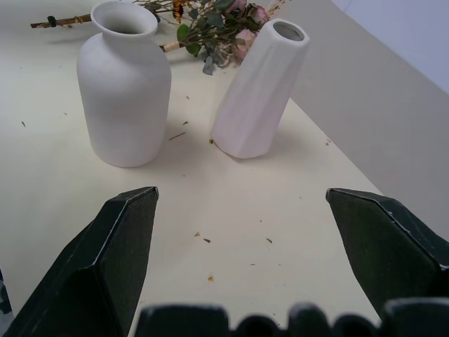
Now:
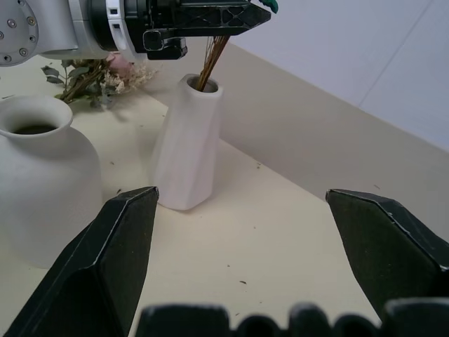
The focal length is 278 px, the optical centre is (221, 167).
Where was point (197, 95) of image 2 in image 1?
[278, 40]
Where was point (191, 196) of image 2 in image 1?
[247, 146]
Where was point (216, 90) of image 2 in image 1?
[301, 39]
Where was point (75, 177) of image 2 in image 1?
[146, 86]
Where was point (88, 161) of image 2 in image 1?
[160, 76]
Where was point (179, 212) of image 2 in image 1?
[231, 158]
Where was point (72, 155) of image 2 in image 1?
[148, 65]
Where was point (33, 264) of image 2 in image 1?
[100, 156]
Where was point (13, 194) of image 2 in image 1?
[96, 85]
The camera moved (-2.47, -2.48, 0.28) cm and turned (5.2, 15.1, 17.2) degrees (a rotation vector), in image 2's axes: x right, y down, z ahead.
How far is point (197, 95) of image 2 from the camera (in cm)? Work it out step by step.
In image 1: (278, 40)
Lens distortion: small
Corrected for the turn = (278, 40) rotated by (-5.2, -15.1, -17.2) degrees = (169, 69)
Disparity in x = 169 - 197 = -28 px
Pixels from centre = 169 - 221 = -52 px
Depth = (focal length * move right - pixels from centre * move ahead) / disparity = (278 * (-2.47) - (-52) * 0.28) / (-28) = (-686.66 - (-14.56)) / (-28) = -672.1 / (-28) = 24.0 cm
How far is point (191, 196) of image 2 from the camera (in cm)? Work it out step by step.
In image 1: (247, 146)
Lens distortion: small
Corrected for the turn = (247, 146) rotated by (-5.2, -15.1, -17.2) degrees = (171, 175)
Disparity in y = 175 - 196 = -21 px
Pixels from centre = 175 - 167 = 8 px
Depth = (focal length * move down - pixels from centre * move ahead) / disparity = (278 * (-2.48) - 8 * 0.28) / (-21) = (-689.44 - 2.24) / (-21) = -691.68 / (-21) = 32.9 cm
